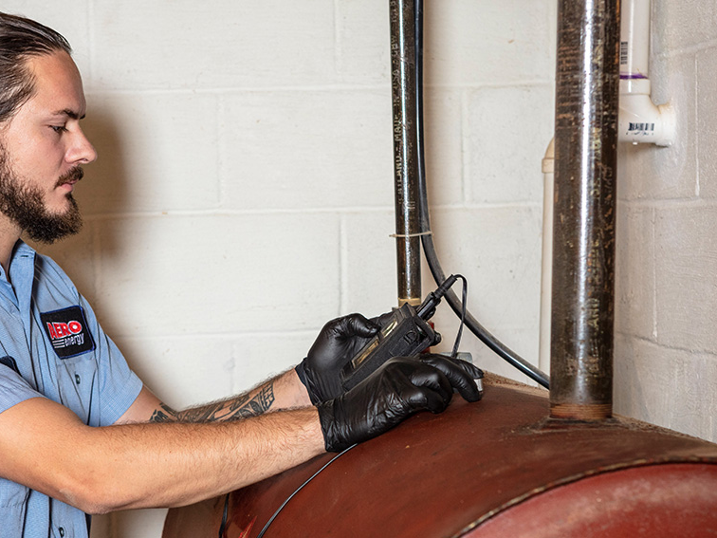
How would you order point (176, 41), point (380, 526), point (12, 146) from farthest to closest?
point (176, 41)
point (12, 146)
point (380, 526)

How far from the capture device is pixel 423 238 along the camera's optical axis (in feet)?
4.38

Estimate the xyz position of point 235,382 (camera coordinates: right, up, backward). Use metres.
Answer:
(-0.28, -0.26, -1.74)

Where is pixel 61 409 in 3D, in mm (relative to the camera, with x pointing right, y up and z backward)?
(-389, -184, -1001)

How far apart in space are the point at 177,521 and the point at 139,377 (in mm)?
508

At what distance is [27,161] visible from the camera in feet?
4.21

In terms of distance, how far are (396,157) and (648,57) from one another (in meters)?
0.48

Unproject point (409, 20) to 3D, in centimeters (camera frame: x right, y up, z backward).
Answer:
(9, 43, -131)

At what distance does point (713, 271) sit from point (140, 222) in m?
1.18

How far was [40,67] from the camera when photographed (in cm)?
129

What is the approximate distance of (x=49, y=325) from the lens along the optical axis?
52.5 inches

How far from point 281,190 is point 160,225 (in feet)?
0.92

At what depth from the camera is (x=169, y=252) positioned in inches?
67.2

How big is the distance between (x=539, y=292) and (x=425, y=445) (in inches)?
42.0

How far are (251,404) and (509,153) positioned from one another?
0.83 meters

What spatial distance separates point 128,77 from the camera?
1678 millimetres

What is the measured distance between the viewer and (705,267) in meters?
1.22

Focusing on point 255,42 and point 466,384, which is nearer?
point 466,384

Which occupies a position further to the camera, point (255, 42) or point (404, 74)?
point (255, 42)

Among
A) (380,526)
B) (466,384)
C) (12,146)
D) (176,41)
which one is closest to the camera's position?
(380,526)

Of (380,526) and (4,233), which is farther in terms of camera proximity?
(4,233)

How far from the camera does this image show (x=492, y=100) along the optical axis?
5.61 ft

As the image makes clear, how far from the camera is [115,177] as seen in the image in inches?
66.6
